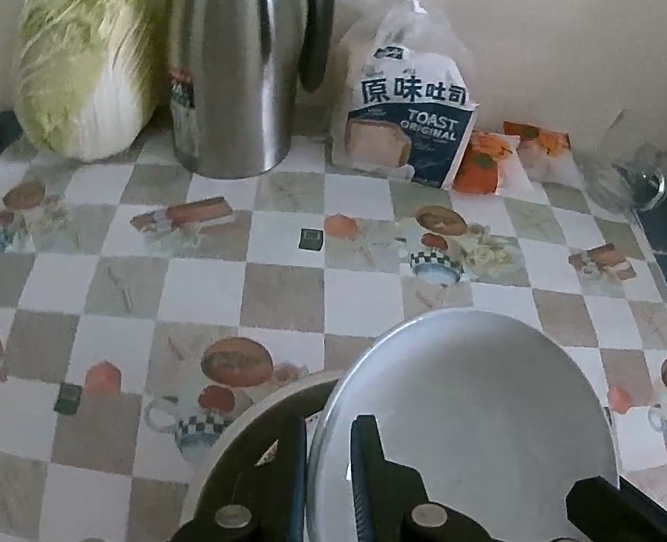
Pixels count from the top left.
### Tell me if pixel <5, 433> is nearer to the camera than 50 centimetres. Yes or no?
yes

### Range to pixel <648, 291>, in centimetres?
44.4 centimetres

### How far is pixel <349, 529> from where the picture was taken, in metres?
0.113 metres

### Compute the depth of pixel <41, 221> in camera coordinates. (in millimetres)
381 millimetres

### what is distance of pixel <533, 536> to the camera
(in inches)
5.4 inches

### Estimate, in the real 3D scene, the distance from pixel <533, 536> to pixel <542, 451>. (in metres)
0.033 metres

